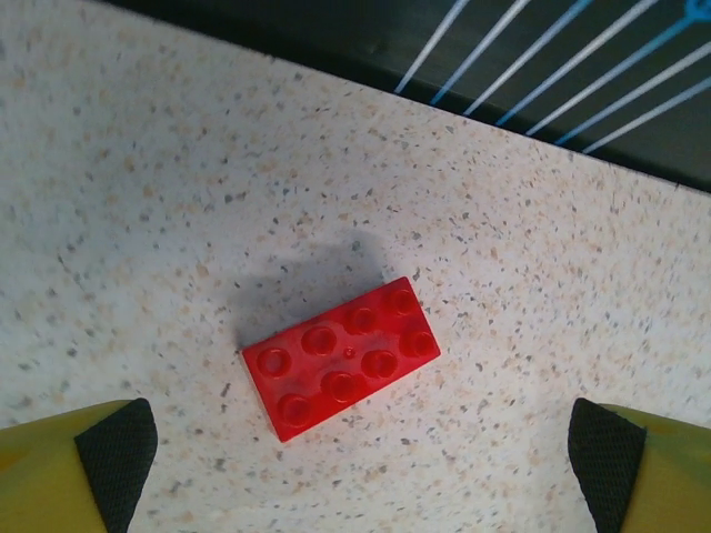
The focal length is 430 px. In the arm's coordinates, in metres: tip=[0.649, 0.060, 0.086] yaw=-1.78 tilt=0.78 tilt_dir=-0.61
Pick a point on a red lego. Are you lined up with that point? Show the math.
Red lego: pixel (329, 361)
Where the gripper would land if lowered straight down: (309, 407)
Error right in the picture ≈ 0.007 m
Error up in the picture ≈ 0.015 m
Picture right, in the arm's axes = (cos(yaw), sin(yaw)) = (cos(-1.78), sin(-1.78)) = (-0.208, -0.978)
Picture up, in the arm's axes = (-sin(yaw), cos(yaw)) = (0.978, -0.208)
Move = error right × picture right + error up × picture up = 0.007 × (-0.208, -0.978) + 0.015 × (0.978, -0.208) = (0.013, -0.010) m
Target = tip + move = (0.649, 0.060) + (0.013, -0.010) = (0.662, 0.050) m
Length of the move = √(0.013² + (-0.010)²) = 0.016 m
Lined up (within 0.02 m)? 0.016 < 0.02, so yes
